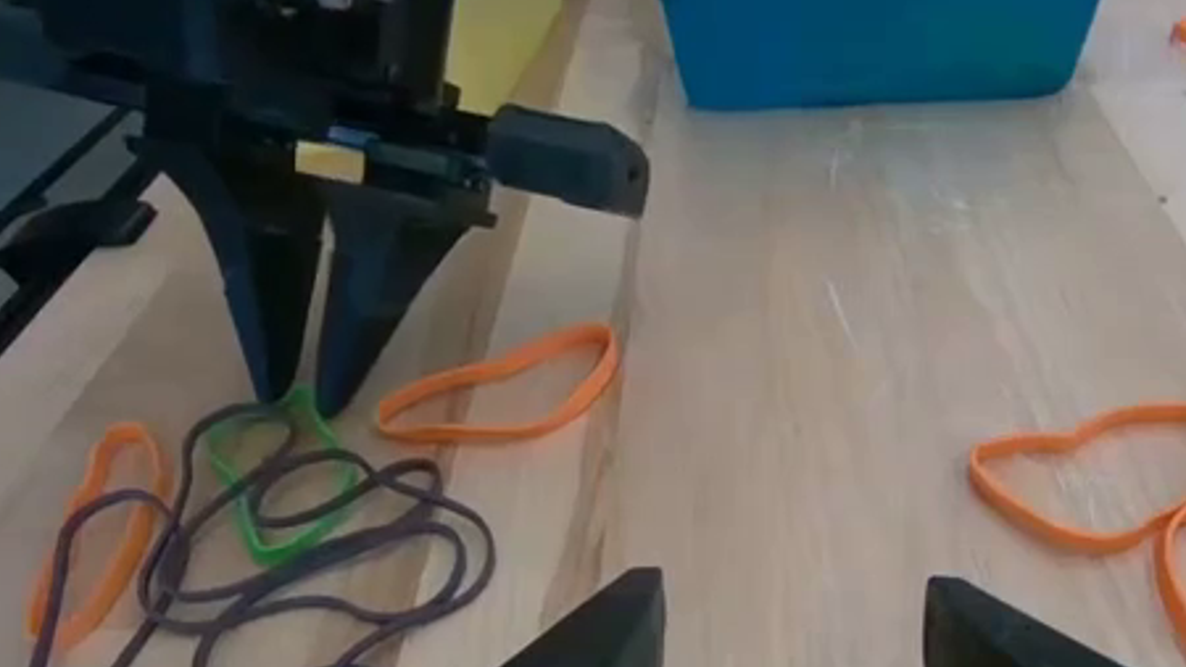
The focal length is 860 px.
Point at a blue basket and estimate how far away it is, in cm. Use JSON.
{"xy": [789, 43], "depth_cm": 35.0}
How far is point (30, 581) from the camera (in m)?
0.232
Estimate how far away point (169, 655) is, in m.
0.212
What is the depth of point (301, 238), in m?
0.264
